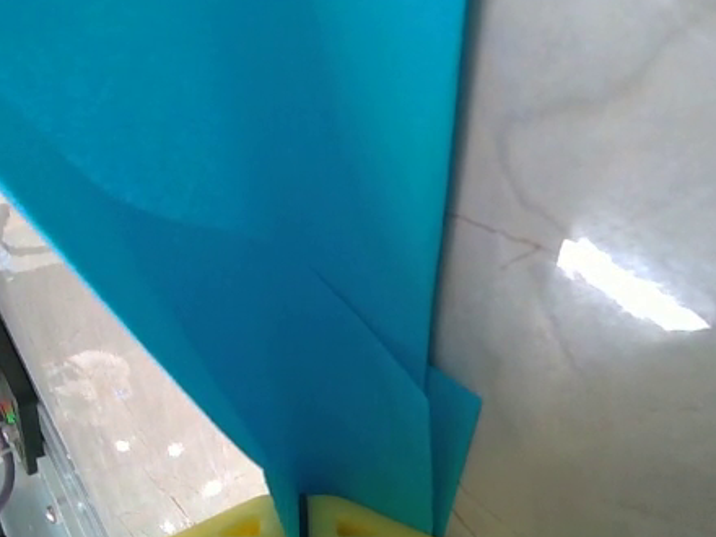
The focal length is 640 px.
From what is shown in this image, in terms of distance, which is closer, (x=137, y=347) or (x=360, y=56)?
(x=360, y=56)

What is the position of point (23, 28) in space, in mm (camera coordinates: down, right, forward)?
(-21, -29, 53)

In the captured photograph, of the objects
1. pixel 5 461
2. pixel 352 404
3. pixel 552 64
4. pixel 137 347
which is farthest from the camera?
pixel 5 461

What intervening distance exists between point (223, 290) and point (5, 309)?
30.2 centimetres

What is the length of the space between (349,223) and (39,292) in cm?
20.7

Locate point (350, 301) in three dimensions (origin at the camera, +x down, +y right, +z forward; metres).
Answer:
(0.004, -0.001, 0.070)

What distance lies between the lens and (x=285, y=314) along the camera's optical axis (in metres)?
0.07

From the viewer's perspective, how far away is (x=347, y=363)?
7.2 centimetres

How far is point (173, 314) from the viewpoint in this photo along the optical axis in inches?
2.59

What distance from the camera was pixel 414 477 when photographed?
7.4 cm

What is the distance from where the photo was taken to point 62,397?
0.25m

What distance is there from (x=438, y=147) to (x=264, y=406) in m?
0.04

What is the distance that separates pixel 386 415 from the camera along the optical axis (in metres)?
0.07

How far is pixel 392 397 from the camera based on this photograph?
7.1 cm

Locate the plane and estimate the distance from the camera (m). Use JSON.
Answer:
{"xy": [235, 142], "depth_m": 0.064}

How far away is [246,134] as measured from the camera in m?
0.06

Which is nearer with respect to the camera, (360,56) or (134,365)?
(360,56)
